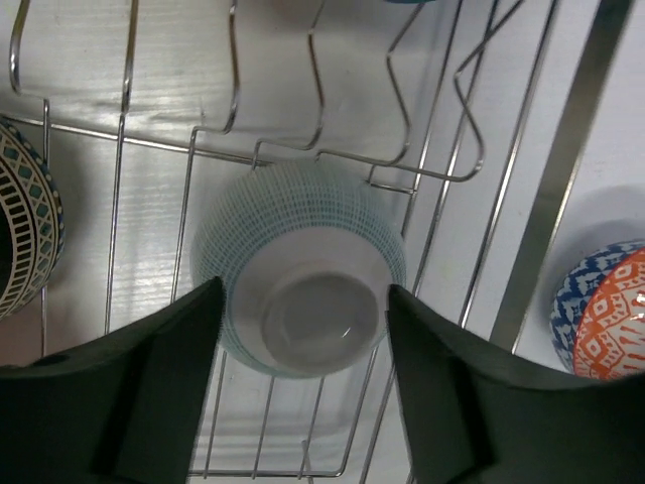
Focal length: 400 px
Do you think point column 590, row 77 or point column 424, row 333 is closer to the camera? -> Point column 424, row 333 is the nearer one.
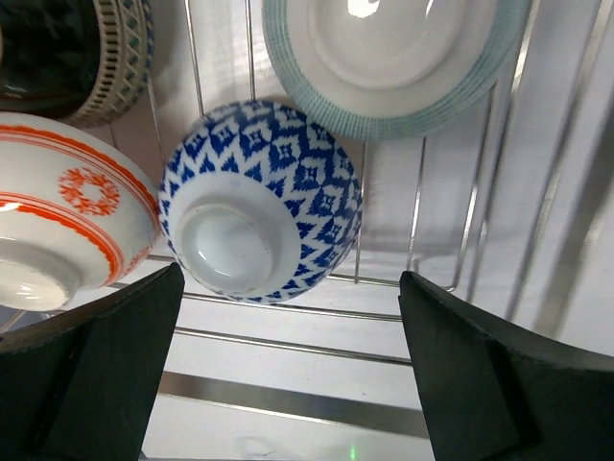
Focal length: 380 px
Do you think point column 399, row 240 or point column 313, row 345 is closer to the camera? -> Point column 399, row 240 is the nearer one.
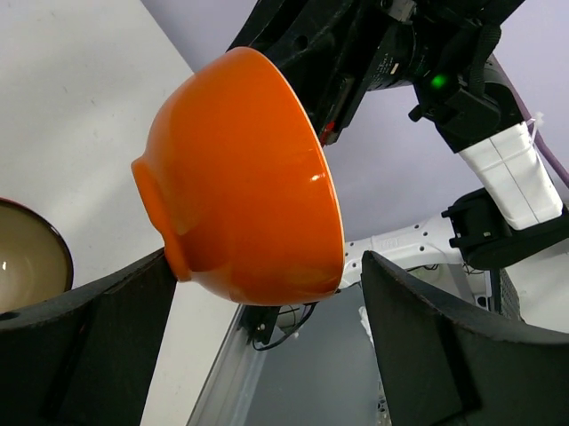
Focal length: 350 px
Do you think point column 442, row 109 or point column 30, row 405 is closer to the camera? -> Point column 30, row 405 is the nearer one.
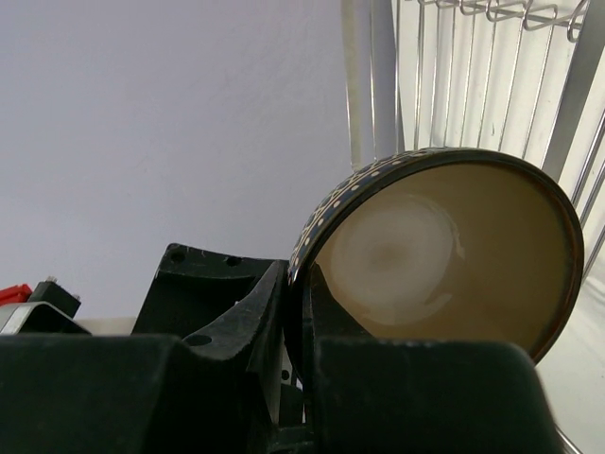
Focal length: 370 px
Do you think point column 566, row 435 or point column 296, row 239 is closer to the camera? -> Point column 566, row 435 is the nearer one.
